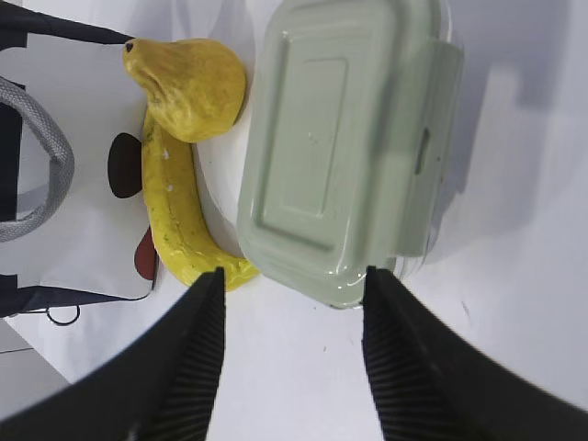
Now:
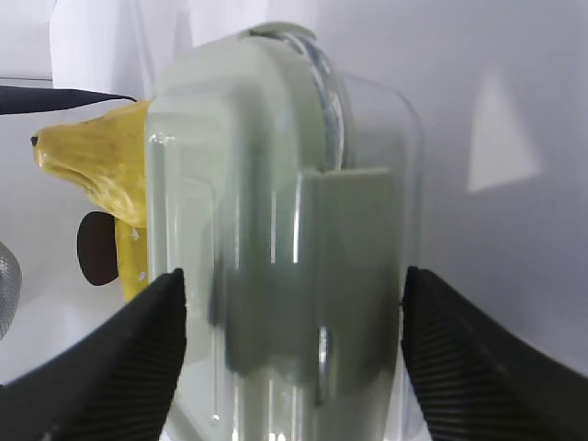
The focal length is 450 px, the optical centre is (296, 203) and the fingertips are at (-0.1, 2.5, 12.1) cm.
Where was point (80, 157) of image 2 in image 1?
[163, 67]
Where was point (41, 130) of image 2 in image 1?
[136, 39]
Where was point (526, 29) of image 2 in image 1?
out of view
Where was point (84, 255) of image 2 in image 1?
[112, 171]
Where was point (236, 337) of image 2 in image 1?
[375, 129]
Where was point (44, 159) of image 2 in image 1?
[134, 63]
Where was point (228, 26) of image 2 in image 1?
out of view
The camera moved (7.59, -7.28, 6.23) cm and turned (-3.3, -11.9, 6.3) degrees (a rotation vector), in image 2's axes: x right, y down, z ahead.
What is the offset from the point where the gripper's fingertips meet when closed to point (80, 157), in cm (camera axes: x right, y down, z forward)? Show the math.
Same point in image 1: (163, 67)
Lens distortion: small
Without the rotation = (163, 67) rotated by (3.3, 11.9, -6.3) degrees = (243, 55)
Disparity in x = 243 - 80 = 163 px
Pixels from centre = 243 - 296 = -53 px
Depth = (focal length · move right - pixels from centre · move ahead) / disparity = (450 · 7.59 - (-53) · 6.23) / 163 = (3415.5 - (-330.19)) / 163 = 3745.69 / 163 = 23.0 cm
Right of the camera = (x - centre x) · depth / focal length = (80 - 296) · 23.0 / 450 = -11.0 cm
Down from the camera = (y - centre y) · depth / focal length = (157 - 203) · 23.0 / 450 = -2.4 cm
From the fingertips = (right, down, depth) - fingertips = (-11.0, -2.4, 23.0) - (-0.1, 2.5, 12.1) = (-10.9, -4.9, 10.9) cm
Between the fingers? no
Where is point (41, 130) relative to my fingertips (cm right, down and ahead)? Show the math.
Same point in image 1: (136, 39)
Lens distortion: small
Without the rotation = (136, 39) rotated by (3.3, 11.9, -6.3) degrees = (215, 32)
Disparity in x = 215 - 41 = 174 px
Pixels from centre = 215 - 296 = -81 px
Depth = (focal length · move right - pixels from centre · move ahead) / disparity = (450 · 7.59 - (-81) · 6.23) / 174 = (3415.5 - (-504.63)) / 174 = 3920.13 / 174 = 22.5 cm
Right of the camera ≈ -12.6 cm
Down from the camera ≈ -3.6 cm
From the fingertips = (right, down, depth) - fingertips = (-12.6, -3.6, 22.5) - (-0.1, 2.5, 12.1) = (-12.5, -6.1, 10.4) cm
Between the fingers? no
